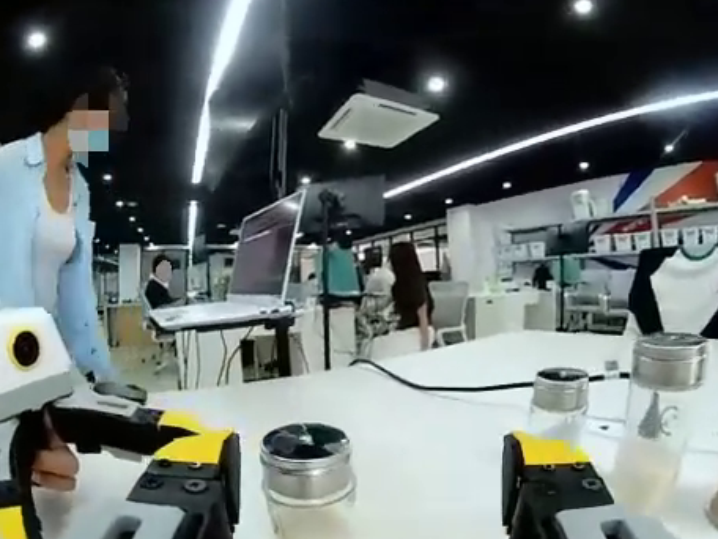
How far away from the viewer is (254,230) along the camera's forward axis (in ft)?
2.73

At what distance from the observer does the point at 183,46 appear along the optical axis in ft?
6.47

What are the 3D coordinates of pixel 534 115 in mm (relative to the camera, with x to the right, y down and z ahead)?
(2070, -1879, 3281)

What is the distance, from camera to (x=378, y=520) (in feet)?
0.58

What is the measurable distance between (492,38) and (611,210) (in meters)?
3.43

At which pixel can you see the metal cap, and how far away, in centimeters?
(306, 462), 12.2 centimeters

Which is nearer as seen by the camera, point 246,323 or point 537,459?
point 537,459

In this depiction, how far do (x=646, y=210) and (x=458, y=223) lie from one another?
3116 millimetres

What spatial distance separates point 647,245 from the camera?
3.21 m

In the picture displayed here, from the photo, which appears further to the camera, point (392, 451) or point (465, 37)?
point (465, 37)

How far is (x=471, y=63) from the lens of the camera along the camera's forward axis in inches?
99.64

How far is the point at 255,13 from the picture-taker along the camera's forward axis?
184.1 centimetres

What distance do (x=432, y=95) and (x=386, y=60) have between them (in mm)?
755

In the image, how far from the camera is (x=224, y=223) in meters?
5.36

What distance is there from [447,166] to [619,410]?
4.74 meters

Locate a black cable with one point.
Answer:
(470, 388)

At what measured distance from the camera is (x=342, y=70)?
2.68 m

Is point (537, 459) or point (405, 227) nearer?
point (537, 459)

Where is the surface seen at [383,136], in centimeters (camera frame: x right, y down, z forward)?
(25.3, -144.8, 340.4)

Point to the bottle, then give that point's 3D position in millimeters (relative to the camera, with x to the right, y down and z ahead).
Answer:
[307,522], at (-24, 113, 116)
